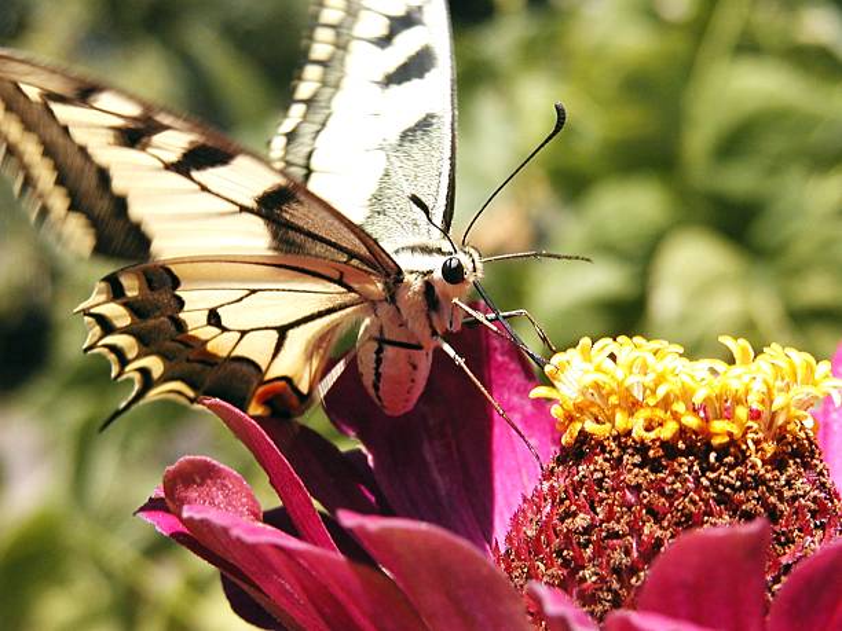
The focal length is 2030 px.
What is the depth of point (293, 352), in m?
0.194
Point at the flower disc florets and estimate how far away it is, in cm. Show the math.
Location: (684, 391)
Opposite edges: (535, 388), (838, 393)
Apparent size = sqrt((838 - 535)^2 + (393 - 388)^2) = 303 px
True size: about 2.6 cm
Depth = focal length * true size / apparent size = 2030 * 2.6 / 303 = 17.4 cm
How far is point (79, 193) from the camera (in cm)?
18.6
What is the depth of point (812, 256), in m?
0.230
